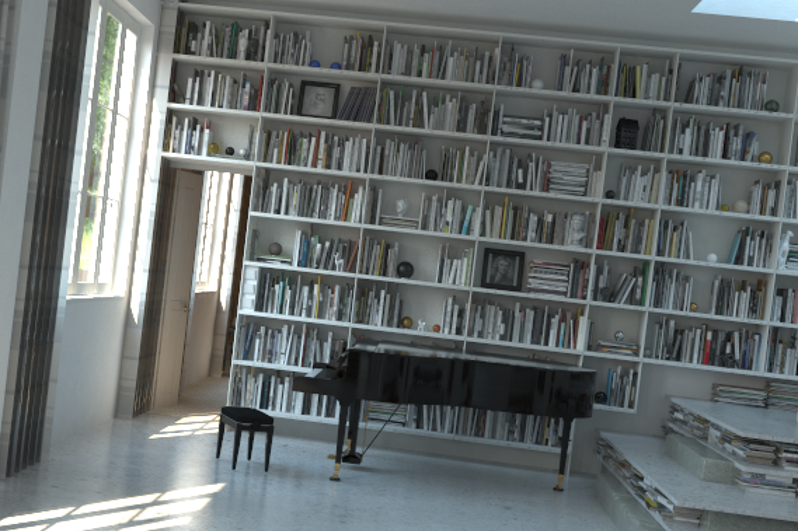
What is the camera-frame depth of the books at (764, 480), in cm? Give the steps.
Edges: (736, 477), (793, 486)
True span across the view ≈ 31.7 cm
Span in pixels = √((793 − 736)² + (486 − 477)²) = 58 px
Focal length ≈ 1240 px
Depth = focal length × true span ÷ span in pixels = 1240 × 31.7 ÷ 58 = 677.7 cm
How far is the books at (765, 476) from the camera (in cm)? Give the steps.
Edges: (739, 473), (792, 477)
True span across the view ≈ 29.6 cm
Span in pixels = √((792 − 739)² + (477 − 473)²) = 53 px
Depth = focal length × true span ÷ span in pixels = 1240 × 29.6 ÷ 53 = 692.5 cm
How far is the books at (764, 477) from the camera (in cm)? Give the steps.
Edges: (737, 475), (792, 480)
True span across the view ≈ 30.4 cm
Span in pixels = √((792 − 737)² + (480 − 475)²) = 55 px
Depth = focal length × true span ÷ span in pixels = 1240 × 30.4 ÷ 55 = 685.4 cm
